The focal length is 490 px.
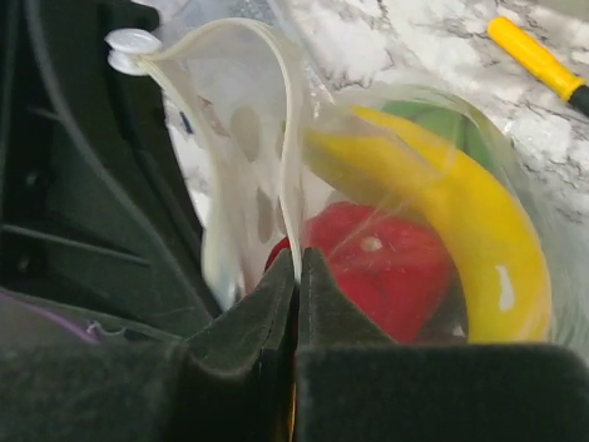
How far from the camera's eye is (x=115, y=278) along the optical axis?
168 mm

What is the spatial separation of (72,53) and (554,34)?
31.4 centimetres

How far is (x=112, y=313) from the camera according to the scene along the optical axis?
0.549ft

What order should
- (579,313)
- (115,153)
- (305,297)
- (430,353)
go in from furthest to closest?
(579,313), (115,153), (305,297), (430,353)

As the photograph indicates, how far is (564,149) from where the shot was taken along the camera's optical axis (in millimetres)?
317

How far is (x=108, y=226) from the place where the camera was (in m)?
0.164

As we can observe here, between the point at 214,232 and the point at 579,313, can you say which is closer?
the point at 214,232

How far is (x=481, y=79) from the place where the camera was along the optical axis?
0.353 m

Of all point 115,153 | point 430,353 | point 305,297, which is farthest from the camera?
point 115,153

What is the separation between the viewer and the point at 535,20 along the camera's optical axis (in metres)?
0.331

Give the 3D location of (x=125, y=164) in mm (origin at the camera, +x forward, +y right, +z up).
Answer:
(155, -52, 18)

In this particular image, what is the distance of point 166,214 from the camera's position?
15.9 cm

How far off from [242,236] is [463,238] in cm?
9.8

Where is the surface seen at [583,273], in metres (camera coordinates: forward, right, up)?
(0.307, 0.186, -0.034)

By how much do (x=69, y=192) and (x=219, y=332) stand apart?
107mm

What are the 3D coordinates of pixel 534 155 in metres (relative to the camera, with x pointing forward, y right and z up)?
(0.328, 0.166, 0.045)

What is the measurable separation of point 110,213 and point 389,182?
111 mm

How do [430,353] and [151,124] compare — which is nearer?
[430,353]

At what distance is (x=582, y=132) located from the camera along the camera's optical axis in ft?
1.020

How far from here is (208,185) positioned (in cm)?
52.1

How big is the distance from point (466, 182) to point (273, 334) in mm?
148

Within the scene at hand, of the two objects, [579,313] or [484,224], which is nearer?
[484,224]

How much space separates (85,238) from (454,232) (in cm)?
14.1
